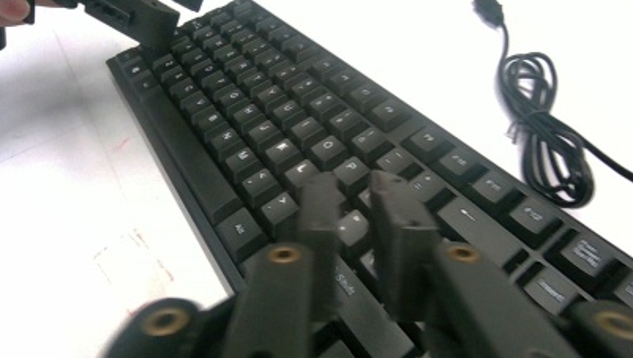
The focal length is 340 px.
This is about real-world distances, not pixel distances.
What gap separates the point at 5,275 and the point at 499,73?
304 millimetres

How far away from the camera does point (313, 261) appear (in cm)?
7.5

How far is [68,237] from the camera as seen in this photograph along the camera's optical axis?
0.183 m

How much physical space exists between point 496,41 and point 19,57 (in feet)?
1.319

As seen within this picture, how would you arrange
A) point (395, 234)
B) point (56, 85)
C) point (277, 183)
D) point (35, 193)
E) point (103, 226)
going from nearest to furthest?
point (395, 234) < point (277, 183) < point (103, 226) < point (35, 193) < point (56, 85)

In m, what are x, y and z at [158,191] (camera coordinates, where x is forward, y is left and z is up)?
(0.196, 0.090, -0.007)

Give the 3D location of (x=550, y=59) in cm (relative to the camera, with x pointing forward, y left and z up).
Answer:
(21.1, -14.6, 7.5)

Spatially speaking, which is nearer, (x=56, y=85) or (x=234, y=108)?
(x=234, y=108)

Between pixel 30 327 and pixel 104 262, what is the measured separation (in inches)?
1.48

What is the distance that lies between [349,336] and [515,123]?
156mm

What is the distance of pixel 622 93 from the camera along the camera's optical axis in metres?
0.206

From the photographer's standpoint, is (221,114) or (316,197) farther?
(221,114)

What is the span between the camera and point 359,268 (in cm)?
13.5

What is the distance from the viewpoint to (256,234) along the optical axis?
0.150 m

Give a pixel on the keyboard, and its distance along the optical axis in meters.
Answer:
(256,126), 0.189 meters

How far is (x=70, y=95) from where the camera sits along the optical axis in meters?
0.265

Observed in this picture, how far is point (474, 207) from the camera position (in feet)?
0.468

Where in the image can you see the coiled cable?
(545,134)

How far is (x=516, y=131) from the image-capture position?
19.4 centimetres
